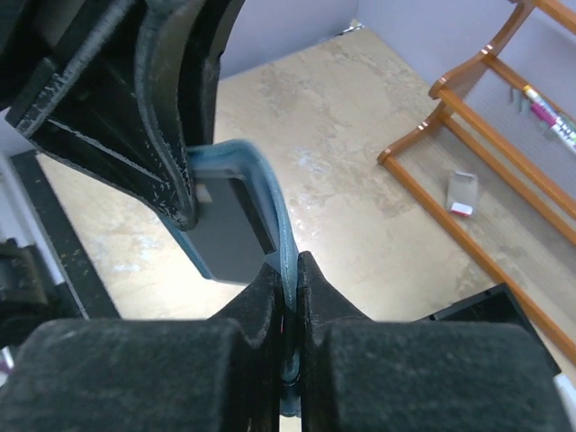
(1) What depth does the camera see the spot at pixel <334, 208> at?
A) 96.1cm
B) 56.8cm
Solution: B) 56.8cm
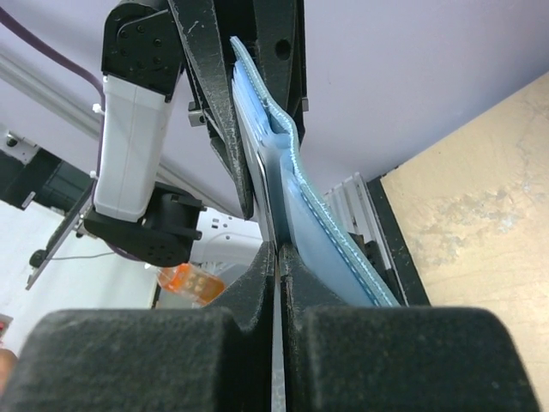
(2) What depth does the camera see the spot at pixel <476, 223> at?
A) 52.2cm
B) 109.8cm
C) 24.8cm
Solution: A) 52.2cm
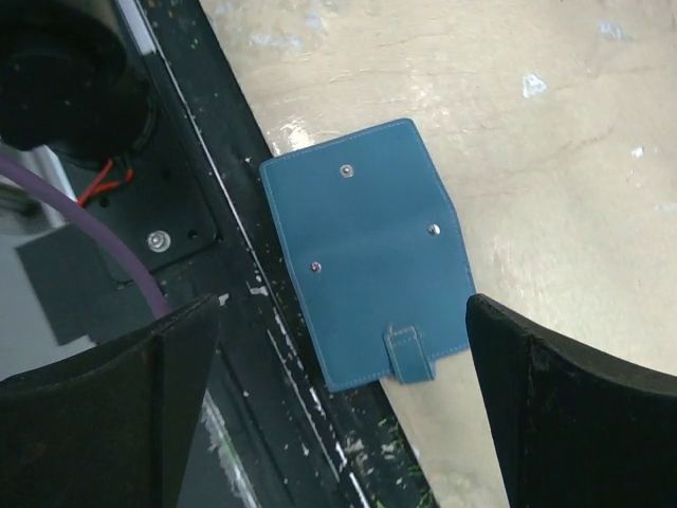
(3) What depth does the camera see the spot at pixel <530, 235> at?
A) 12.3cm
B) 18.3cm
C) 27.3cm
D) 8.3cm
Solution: C) 27.3cm
